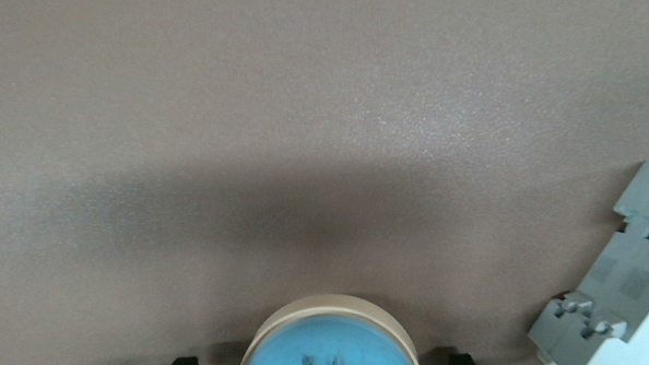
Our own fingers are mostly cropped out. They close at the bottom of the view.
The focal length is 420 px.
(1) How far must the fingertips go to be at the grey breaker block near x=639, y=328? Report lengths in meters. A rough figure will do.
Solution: 0.11 meters
